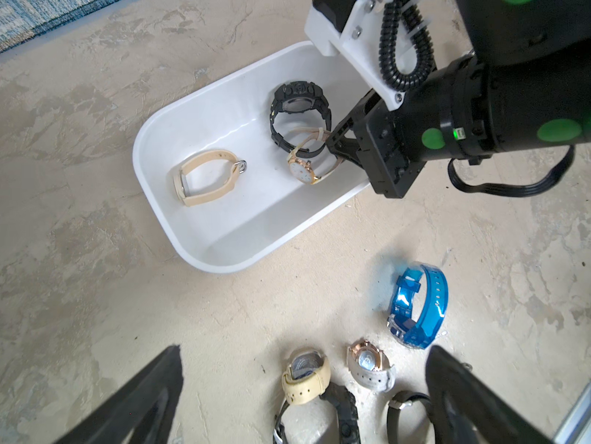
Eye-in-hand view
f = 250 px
How big is the sideways gap from the hand to the black watch seen at (x=299, y=97), and which way? Use a full sentence. Measured left/right from the fingertips, the black watch seen at (x=299, y=97) sits 0.7cm to the left.
How big is the sideways gap from the hand to the blue watch seen at (x=414, y=333), and which way? Use a full sentence. Measured left/right from the fingertips, the blue watch seen at (x=414, y=333) sits 9.9cm to the right.
How big is the sideways gap from the hand to the white storage box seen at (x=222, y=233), and which way? Use a full sentence. Measured left/right from the fingertips, the white storage box sits 9.0cm to the left.
How big is the sideways gap from the hand to the tan watch seen at (x=217, y=154), and which way? Use a full sentence. Measured left/right from the fingertips, the tan watch seen at (x=217, y=154) sits 10.1cm to the left.
Suppose you drive the end effector forward by 40cm. Would you still come up short of the tan watch seen at (x=217, y=154)? Reply YES or NO. NO
How far must you still advance to be level with the black watch seen at (x=299, y=97)? Use a full sentence. Along the tool axis, the black watch seen at (x=299, y=97) sits beyond the tool tip by 24.9cm.
